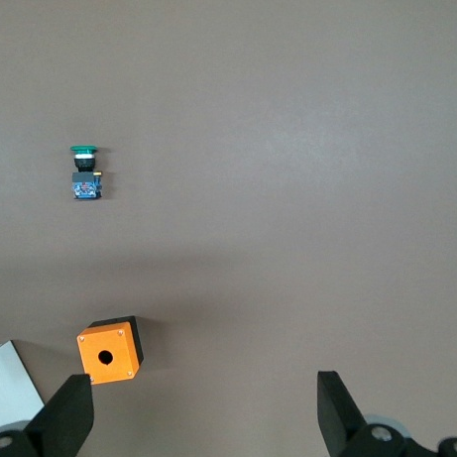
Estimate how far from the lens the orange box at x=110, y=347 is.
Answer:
Approx. 564 millimeters.
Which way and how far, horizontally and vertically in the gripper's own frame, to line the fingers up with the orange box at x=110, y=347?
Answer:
162 millimeters left, 145 millimeters down.
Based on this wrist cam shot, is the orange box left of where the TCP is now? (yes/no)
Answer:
Yes.
